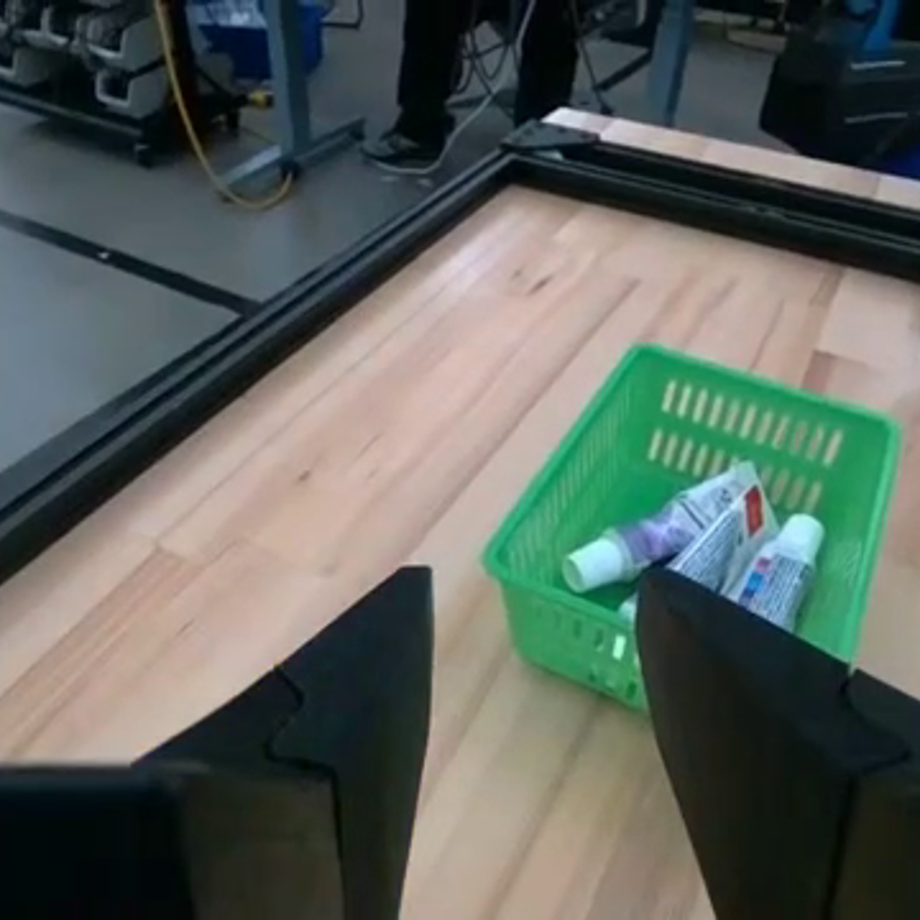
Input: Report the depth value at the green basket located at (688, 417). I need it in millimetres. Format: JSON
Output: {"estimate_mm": 364}
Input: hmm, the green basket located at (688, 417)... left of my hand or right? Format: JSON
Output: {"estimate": "right"}
